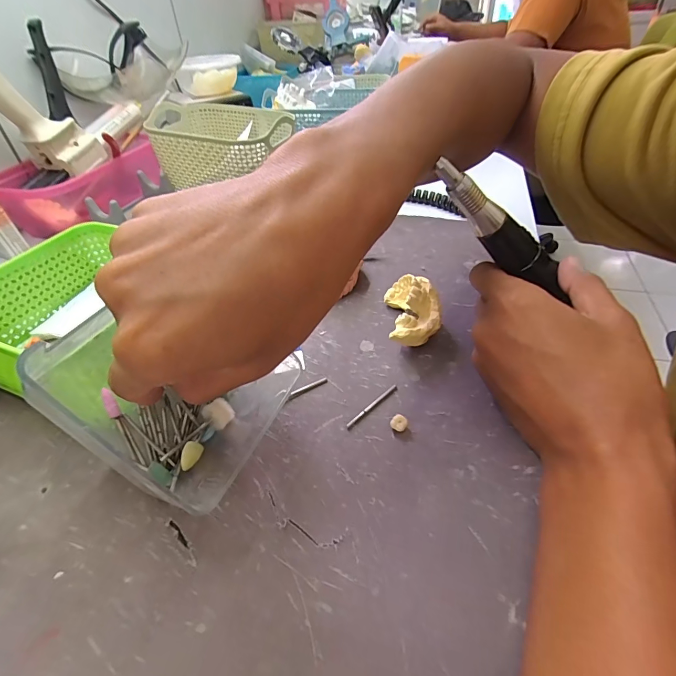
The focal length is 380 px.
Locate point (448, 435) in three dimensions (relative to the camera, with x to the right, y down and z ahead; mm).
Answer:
(65, 57, 223)

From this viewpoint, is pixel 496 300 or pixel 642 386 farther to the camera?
pixel 496 300

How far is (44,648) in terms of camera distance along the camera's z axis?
159 millimetres

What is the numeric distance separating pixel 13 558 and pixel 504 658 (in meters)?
0.226

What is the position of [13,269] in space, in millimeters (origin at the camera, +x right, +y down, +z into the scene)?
(-233, -49, 275)

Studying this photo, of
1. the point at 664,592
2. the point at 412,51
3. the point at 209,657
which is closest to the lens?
the point at 664,592

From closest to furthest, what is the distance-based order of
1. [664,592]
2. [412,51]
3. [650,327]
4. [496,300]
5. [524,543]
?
[664,592] < [524,543] < [496,300] < [650,327] < [412,51]

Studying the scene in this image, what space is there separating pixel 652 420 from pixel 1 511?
0.321m

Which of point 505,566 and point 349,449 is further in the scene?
point 349,449

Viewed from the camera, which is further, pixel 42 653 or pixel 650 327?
pixel 650 327

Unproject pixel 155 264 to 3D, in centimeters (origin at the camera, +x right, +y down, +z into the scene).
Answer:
(-6.4, -2.6, 13.5)

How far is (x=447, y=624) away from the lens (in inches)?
6.25

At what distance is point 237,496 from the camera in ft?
0.665

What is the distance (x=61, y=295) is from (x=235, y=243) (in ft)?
0.834

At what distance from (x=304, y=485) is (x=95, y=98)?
56.5cm

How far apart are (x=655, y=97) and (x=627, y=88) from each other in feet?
0.058

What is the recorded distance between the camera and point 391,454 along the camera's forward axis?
0.708 ft

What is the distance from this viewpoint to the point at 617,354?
179 millimetres

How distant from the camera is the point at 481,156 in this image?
26.9cm

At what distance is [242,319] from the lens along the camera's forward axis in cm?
13.8

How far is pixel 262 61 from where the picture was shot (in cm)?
83.0

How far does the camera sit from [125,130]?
0.515 meters

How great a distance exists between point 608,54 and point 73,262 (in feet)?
1.335
